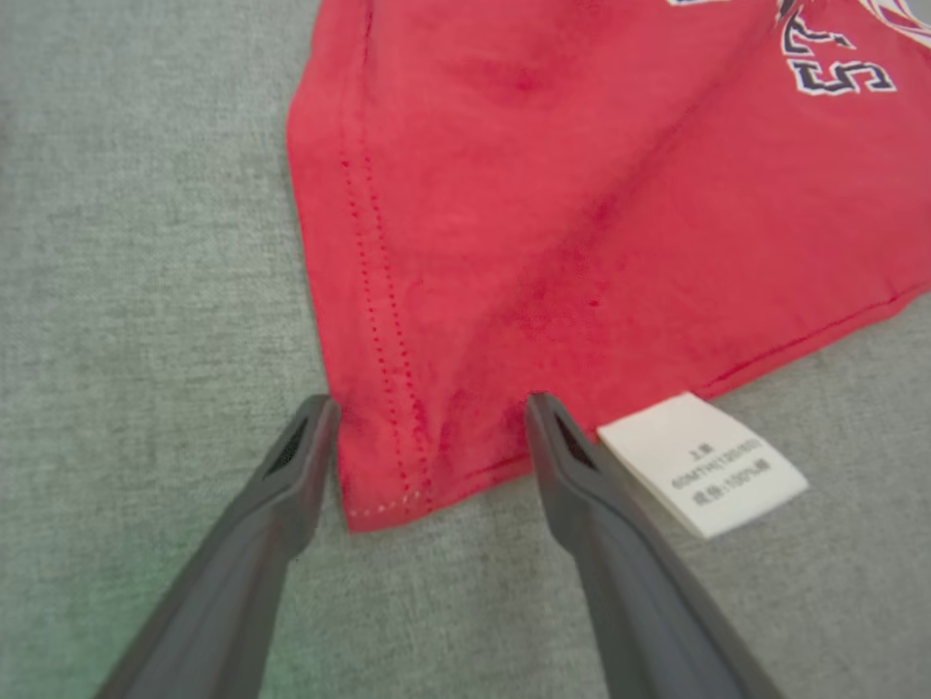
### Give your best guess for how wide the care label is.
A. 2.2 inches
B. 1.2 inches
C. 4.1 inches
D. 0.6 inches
B.

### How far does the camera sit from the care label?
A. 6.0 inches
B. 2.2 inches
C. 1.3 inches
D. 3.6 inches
D.

